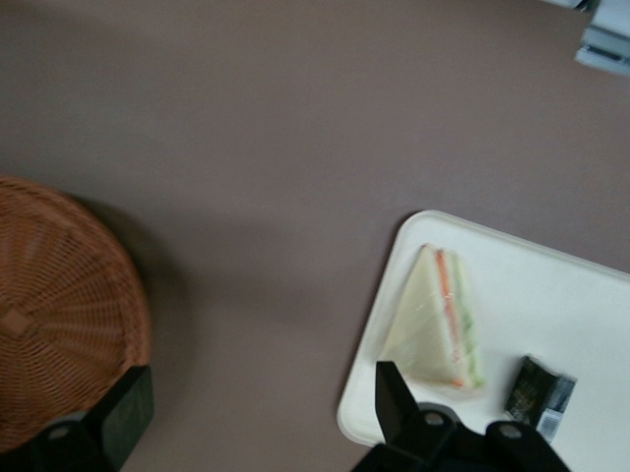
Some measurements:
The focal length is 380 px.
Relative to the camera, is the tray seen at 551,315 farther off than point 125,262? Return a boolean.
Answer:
True
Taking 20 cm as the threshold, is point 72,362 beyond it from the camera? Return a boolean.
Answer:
True
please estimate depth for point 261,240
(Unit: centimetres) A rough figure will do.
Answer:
41 cm
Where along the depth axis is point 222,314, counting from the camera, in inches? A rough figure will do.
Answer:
16 in
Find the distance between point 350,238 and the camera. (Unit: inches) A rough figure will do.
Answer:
16 in
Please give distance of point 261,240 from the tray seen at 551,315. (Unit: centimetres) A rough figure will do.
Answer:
33 cm
